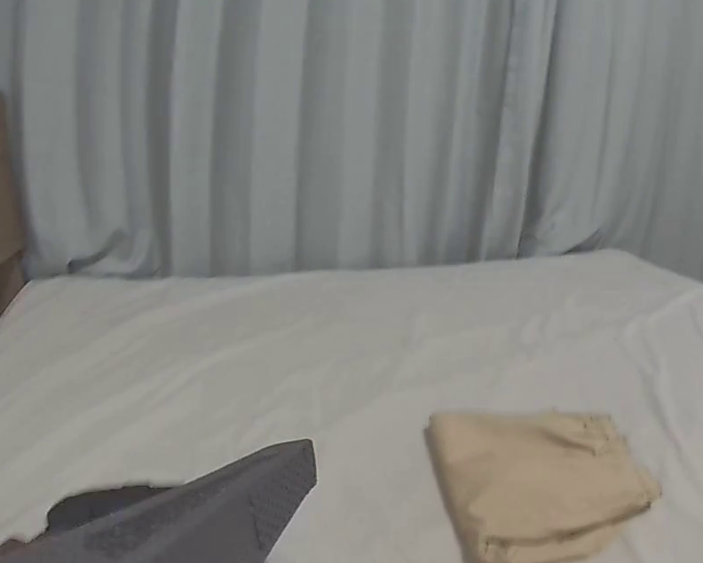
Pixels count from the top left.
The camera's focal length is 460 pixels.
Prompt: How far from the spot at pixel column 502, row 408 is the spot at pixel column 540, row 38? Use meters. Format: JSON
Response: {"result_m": 1.18}

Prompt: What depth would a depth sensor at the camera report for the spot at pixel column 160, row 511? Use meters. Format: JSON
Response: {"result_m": 0.08}

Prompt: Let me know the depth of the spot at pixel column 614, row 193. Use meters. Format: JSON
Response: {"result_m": 1.52}

